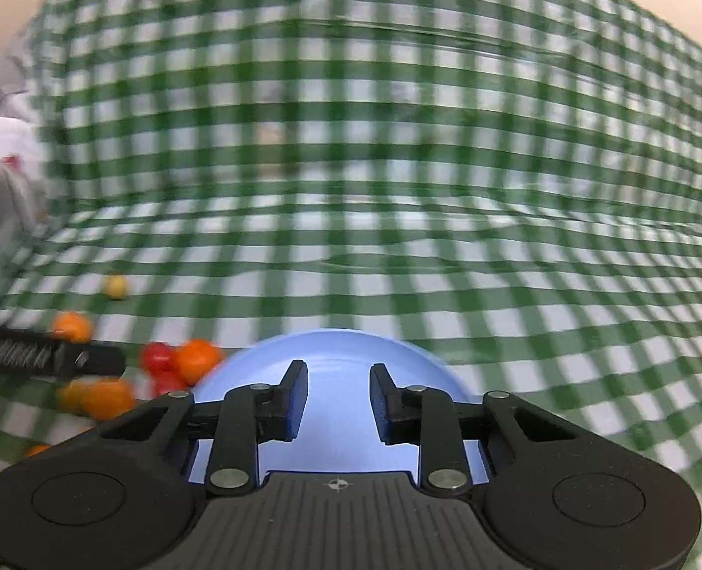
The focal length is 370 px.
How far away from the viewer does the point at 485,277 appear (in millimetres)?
376

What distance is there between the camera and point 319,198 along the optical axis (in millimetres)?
486

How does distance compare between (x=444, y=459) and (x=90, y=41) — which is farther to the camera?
(x=90, y=41)

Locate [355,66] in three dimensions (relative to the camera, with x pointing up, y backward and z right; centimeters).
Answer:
(28.9, -43.0, 0.9)

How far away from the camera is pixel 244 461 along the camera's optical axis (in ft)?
0.203

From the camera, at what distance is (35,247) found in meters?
0.381

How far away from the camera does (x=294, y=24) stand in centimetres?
38.8

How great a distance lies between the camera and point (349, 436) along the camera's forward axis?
23.6cm

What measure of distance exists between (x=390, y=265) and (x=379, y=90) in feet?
0.814

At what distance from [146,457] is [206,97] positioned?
49.2 cm

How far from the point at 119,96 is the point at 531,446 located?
1.910 ft

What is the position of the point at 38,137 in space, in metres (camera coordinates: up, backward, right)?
(0.220, -0.366, -0.460)

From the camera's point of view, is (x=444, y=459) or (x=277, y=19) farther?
(x=277, y=19)

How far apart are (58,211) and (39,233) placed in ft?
0.146

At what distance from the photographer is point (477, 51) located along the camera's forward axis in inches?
16.60

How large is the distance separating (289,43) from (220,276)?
31.1 cm

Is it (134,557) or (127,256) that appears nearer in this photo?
(134,557)

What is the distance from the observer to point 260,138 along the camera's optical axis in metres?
0.466

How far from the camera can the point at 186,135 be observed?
45.0 centimetres

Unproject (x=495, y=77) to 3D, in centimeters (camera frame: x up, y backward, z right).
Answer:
(29.4, -43.7, 20.8)

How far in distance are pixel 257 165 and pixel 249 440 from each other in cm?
47.1

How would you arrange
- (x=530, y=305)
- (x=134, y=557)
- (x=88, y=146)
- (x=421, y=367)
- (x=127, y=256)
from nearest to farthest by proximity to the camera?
(x=134, y=557) < (x=421, y=367) < (x=530, y=305) < (x=127, y=256) < (x=88, y=146)

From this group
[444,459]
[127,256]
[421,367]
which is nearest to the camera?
[444,459]
